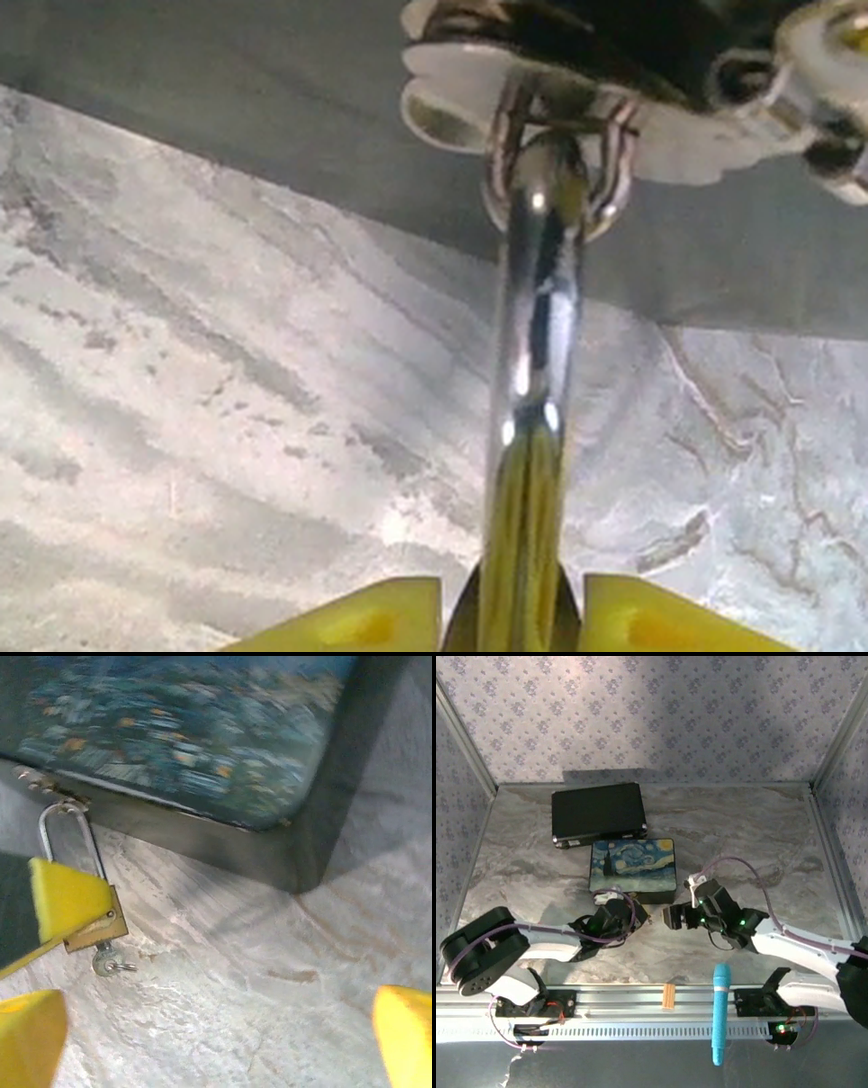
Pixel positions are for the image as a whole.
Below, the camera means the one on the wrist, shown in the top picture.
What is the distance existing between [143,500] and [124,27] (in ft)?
0.168

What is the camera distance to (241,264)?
0.114 m

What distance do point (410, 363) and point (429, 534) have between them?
0.023 meters

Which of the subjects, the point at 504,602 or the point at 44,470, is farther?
the point at 44,470

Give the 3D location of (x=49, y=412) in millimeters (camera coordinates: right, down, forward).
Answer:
(-35, 8, 99)

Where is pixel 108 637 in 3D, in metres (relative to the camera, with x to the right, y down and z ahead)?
(-0.032, 0.030, 0.106)

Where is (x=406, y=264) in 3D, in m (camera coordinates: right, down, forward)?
(-0.003, -0.008, 0.131)

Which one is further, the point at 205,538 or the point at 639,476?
the point at 639,476

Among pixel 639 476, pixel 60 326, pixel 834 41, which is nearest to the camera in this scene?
pixel 834 41

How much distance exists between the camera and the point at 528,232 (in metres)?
0.062

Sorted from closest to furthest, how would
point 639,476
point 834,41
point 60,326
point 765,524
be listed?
point 834,41 → point 60,326 → point 639,476 → point 765,524

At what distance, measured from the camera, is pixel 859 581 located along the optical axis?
253mm

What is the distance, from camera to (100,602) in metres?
0.105

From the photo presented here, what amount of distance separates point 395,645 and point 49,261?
47mm

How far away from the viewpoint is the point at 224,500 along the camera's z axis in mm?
115

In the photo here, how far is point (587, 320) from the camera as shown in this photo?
0.162m

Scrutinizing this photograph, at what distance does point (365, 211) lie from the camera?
12.1 centimetres

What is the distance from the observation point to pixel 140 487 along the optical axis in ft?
0.352

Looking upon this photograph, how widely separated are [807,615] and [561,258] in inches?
7.82

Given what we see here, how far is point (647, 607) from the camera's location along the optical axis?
0.084m

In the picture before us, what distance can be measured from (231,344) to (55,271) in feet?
0.071

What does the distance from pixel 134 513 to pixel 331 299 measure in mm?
32

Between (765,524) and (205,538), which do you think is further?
(765,524)
